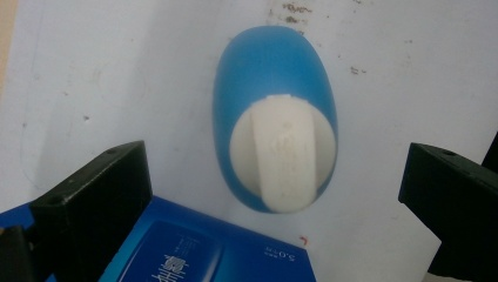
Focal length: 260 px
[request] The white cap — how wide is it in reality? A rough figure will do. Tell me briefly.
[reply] Roughly 3 cm.
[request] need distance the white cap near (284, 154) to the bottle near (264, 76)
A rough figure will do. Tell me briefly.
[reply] Roughly 4 cm in a straight line.
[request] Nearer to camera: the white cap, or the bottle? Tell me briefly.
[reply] The white cap, by the look of it.
